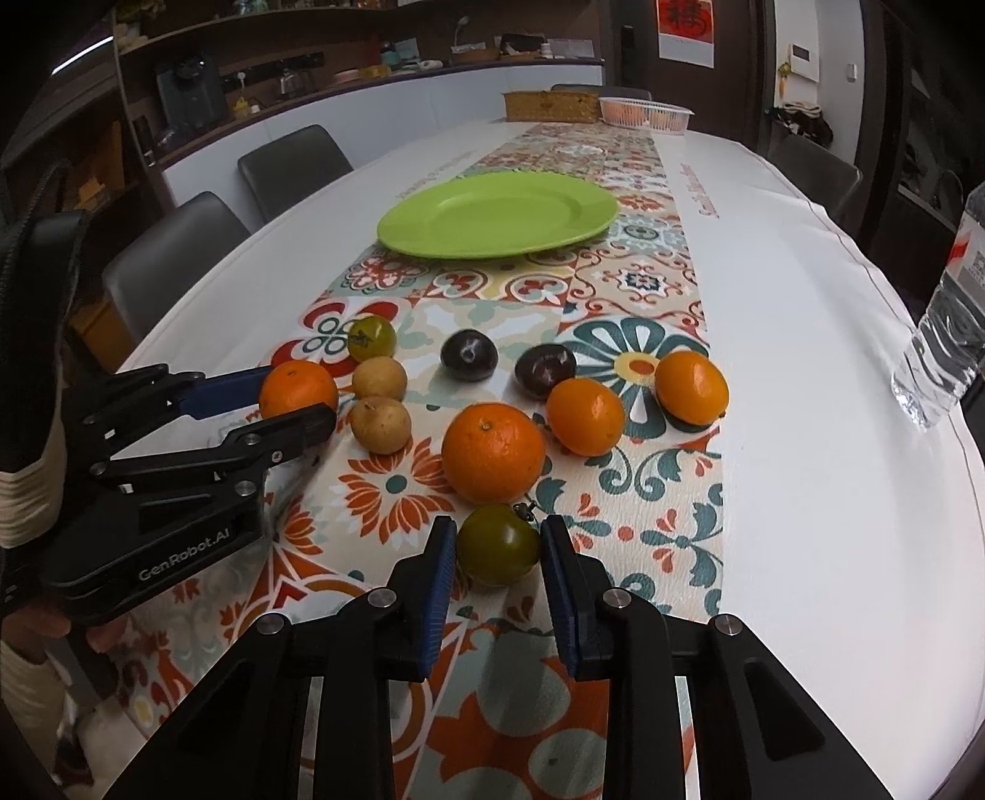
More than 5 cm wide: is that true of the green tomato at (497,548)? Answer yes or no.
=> no
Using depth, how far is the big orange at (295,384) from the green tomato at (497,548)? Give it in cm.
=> Just about 11.4 cm.
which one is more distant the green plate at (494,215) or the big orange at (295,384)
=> The green plate is the more distant one.
